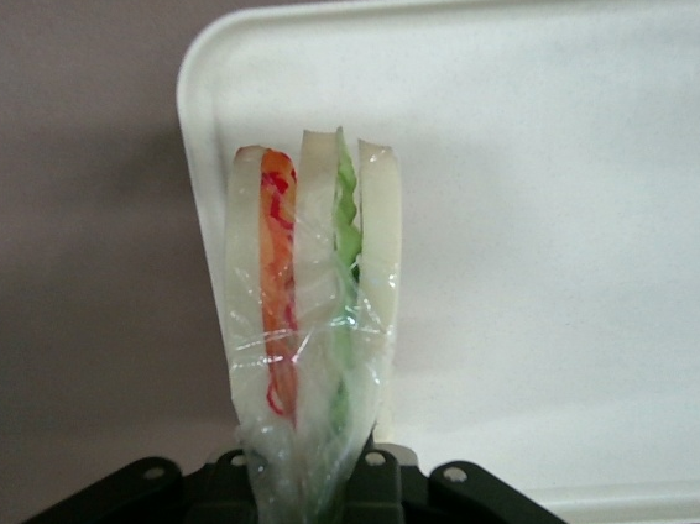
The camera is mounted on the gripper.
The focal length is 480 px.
estimated depth of the tray at pixel column 555, row 213 - 21.2 centimeters
depth of point column 563, row 496 - 26.6 centimeters
distance from camera to the sandwich at pixel column 311, row 338 - 11.9 centimeters
depth of point column 215, row 229 - 21.2 centimeters
